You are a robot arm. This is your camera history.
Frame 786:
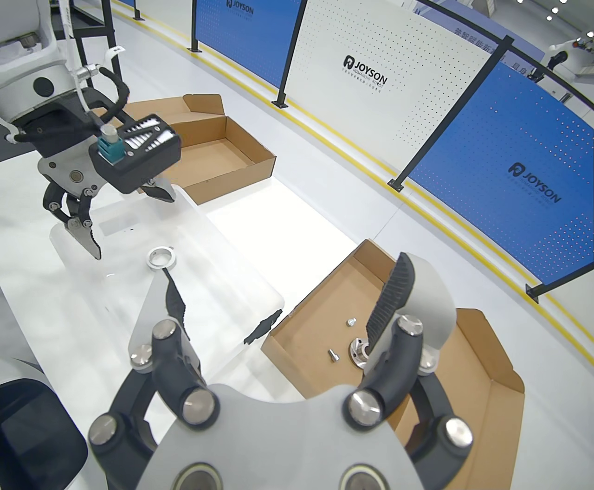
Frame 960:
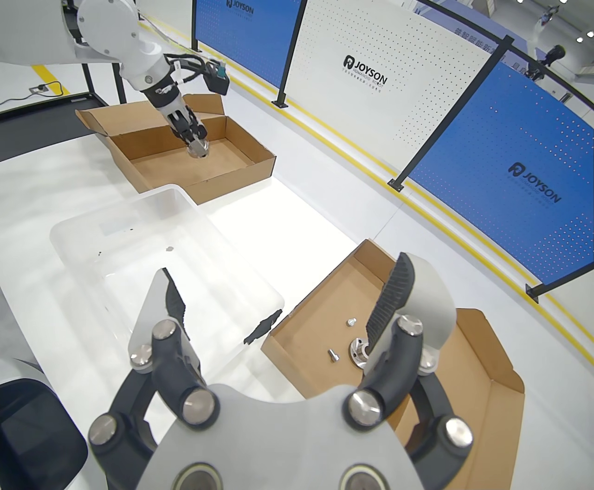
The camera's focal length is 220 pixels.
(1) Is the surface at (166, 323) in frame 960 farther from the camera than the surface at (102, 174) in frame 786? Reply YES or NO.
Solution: NO.
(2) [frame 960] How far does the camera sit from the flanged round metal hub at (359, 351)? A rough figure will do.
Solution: 0.40m.
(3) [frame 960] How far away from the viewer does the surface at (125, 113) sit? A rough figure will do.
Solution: 0.64m.
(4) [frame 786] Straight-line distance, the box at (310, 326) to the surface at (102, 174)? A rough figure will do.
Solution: 0.36m.
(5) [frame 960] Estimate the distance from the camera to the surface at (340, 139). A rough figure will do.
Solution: 2.06m.
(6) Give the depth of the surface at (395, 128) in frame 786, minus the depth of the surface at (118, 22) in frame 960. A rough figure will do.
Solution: 1.43m.
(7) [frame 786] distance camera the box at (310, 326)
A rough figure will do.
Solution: 0.41m.
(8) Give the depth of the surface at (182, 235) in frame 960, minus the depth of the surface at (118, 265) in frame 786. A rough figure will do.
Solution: 0.07m.
